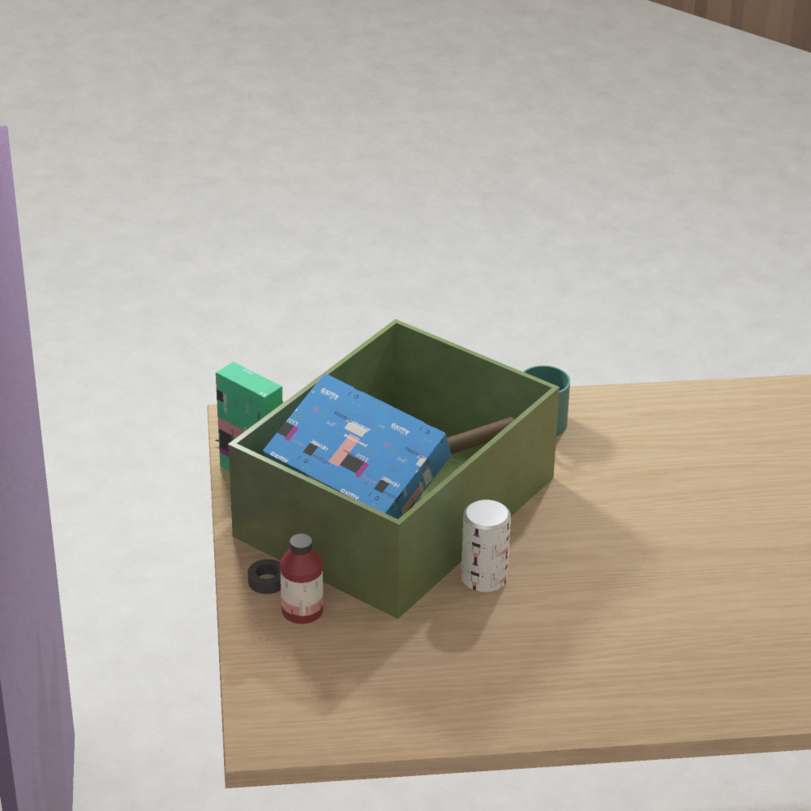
> Tell me the distance between the bottle seen at <302, 581> and the box seen at <360, 447>.
0.22 metres.
> How much distance separates the camera from the roll of tape seen at <263, 583>?
3.02 metres.
> 0.1 metres wide hole, the roll of tape seen at <263, 583> pass or not
Answer yes or no.
Yes.
> The box seen at <360, 447> is how far from the camera?
3.02 metres.
> Determine the physical width of the bottle seen at <302, 581>.
0.06 metres.
> Give me a length estimate for the box seen at <360, 447>.
0.23 metres.
